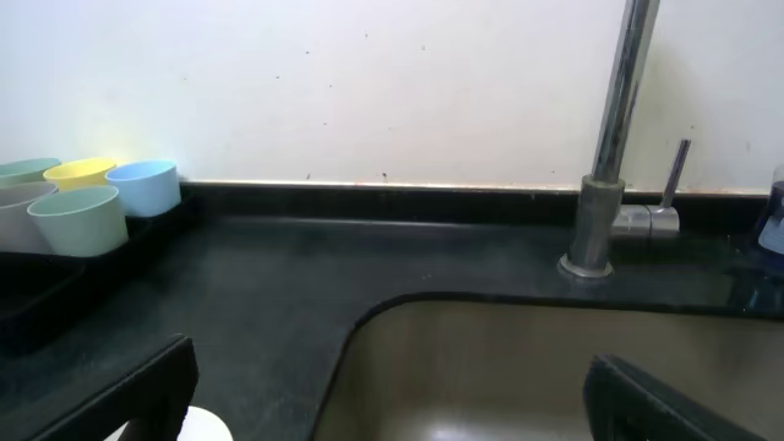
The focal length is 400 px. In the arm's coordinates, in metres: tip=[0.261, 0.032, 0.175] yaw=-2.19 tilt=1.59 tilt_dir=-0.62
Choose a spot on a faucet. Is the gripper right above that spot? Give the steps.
Faucet: pixel (619, 135)
Going straight down, the gripper lands: below the image
Offset right in the image: about 0.189 m
Offset up in the image: about 0.266 m
Image right, in the arm's axes = (cos(yaw), sin(yaw)) = (cos(-2.19), sin(-2.19)) = (-0.580, -0.814)
Image up, in the arm's axes = (-sin(yaw), cos(yaw)) = (0.814, -0.580)
Move = offset right * image right + offset up * image up = 0.189 * (-0.580, -0.814) + 0.266 * (0.814, -0.580) = (0.107, -0.308) m
Goal = tip + move = (0.261, 0.032) + (0.107, -0.308) = (0.368, -0.276) m
Distance to move = sqrt(0.107^2 + (-0.308)^2) = 0.326 m
Lined up (within 0.02 m)? 0.326 >= 0.02, so no
